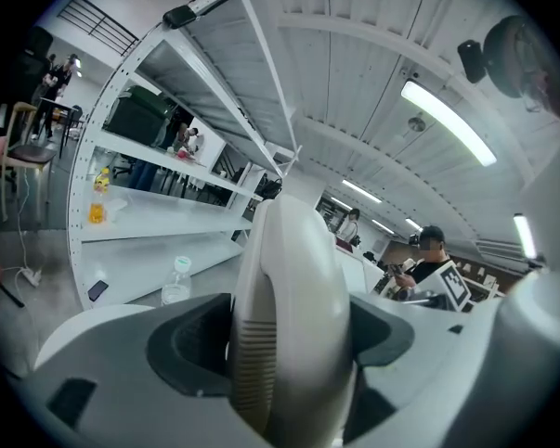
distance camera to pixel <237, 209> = 2.22 m
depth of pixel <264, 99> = 1.02 m
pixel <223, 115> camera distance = 0.82 m
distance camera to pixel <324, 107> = 1.91 m
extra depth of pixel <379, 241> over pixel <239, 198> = 3.26 m
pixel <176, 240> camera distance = 1.35 m
